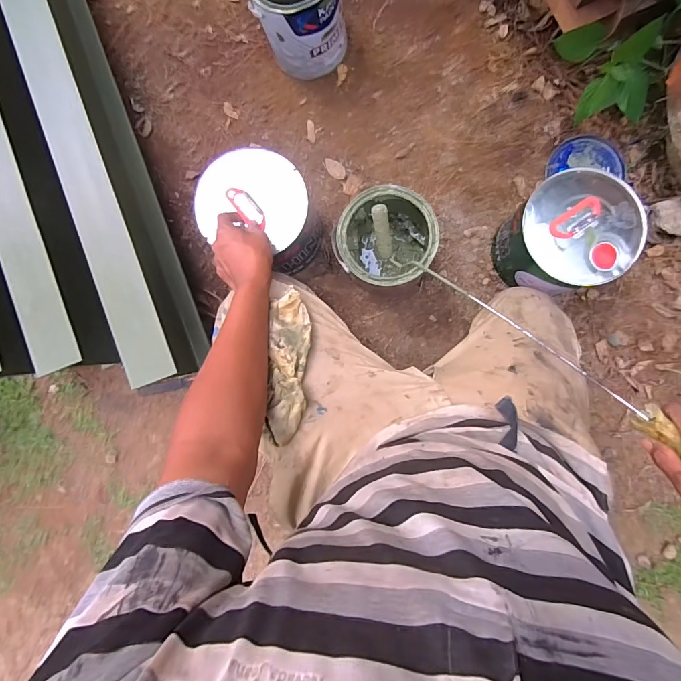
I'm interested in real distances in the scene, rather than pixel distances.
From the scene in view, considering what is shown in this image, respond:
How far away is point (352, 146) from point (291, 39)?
0.758 ft

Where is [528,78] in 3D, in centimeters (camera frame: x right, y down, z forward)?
(41.8, -58.4, 79.4)

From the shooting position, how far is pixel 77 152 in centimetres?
66.1

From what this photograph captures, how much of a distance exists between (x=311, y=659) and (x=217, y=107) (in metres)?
1.016

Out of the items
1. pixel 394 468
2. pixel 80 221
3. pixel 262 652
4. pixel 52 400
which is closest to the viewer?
pixel 262 652

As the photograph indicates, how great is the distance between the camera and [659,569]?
0.783m

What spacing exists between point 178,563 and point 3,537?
92.3 centimetres

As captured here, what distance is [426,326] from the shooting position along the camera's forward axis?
2.729 feet

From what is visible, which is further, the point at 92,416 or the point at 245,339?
the point at 92,416

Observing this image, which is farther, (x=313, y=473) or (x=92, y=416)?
(x=92, y=416)

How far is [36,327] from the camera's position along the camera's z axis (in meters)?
0.670

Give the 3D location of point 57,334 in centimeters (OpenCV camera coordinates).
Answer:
(-45.9, -1.4, 66.4)

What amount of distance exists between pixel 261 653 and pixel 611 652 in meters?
0.182

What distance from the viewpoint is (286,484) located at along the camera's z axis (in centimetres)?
51.1

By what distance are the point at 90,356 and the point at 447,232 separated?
71.8cm

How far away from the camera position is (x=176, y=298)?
794mm

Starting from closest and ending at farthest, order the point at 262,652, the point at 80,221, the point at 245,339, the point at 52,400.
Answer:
the point at 262,652, the point at 245,339, the point at 80,221, the point at 52,400

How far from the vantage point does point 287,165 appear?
0.658 m

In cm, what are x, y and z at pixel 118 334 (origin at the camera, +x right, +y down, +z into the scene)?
(-35.2, -1.3, 64.4)

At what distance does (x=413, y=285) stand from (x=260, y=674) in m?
0.717

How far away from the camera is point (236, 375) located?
0.437 m

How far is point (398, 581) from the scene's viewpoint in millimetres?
245

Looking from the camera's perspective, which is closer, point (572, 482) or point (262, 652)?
point (262, 652)
